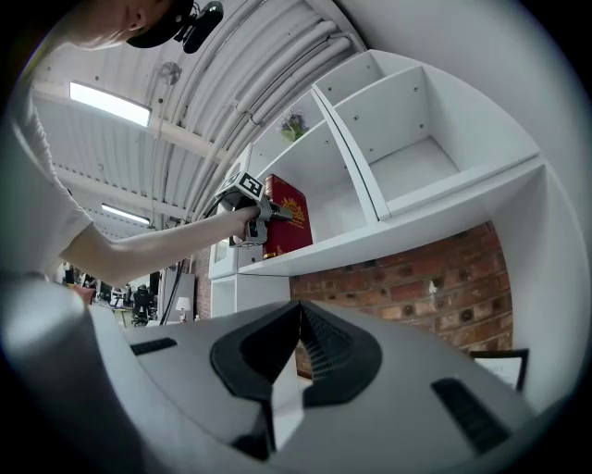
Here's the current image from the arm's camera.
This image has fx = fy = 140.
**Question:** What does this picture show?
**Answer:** A person uses a hand-held gripper to hold a red book at a white shelving unit, seen from the camera on another gripper.

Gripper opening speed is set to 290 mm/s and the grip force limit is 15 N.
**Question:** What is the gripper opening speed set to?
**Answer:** The gripper opening speed is set to 290 mm/s.

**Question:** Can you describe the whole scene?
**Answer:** A person in a light top reaches toward a white shelving unit with a hand-held gripper that is at a red book with gold markings. Below the shelves is a brick wall, and the jaws of another gripper fill the bottom of the view. The ceiling is white and corrugated, with pipes and strip lights.

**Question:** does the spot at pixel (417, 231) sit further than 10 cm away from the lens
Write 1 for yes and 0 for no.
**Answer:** 1

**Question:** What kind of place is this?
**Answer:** An indoor room with white shelves

